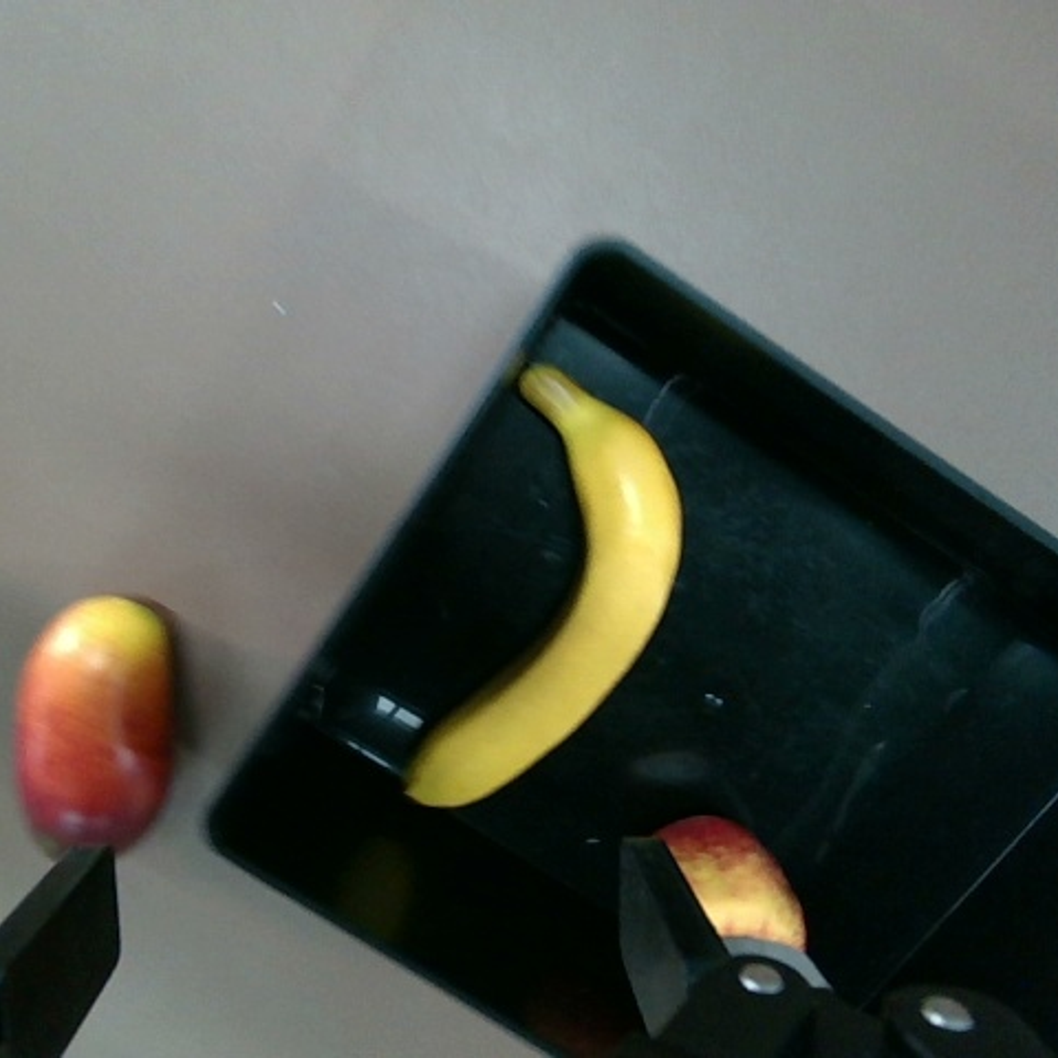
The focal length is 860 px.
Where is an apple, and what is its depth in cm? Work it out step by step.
Pixel: (730, 871)
Edge pixels: (697, 819), (775, 941)
Apparent size = √((775 − 697)² + (941 − 819)²) = 145 px
True size ≈ 5.6 cm
Distance = focal length × true size ÷ apparent size = 860 × 5.6 ÷ 145 = 33.2 cm
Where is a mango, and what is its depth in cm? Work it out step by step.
Pixel: (98, 726)
Edge pixels: (14, 722), (175, 722)
Apparent size = 175 − 14 = 161 px
True size ≈ 6.5 cm
Distance = focal length × true size ÷ apparent size = 860 × 6.5 ÷ 161 = 34.7 cm
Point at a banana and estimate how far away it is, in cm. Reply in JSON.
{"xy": [585, 607], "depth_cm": 33.6}
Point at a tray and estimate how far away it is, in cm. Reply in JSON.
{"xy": [862, 662], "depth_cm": 37.0}
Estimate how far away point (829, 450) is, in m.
0.330
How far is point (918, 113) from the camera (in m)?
0.321
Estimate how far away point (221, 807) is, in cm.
30.0
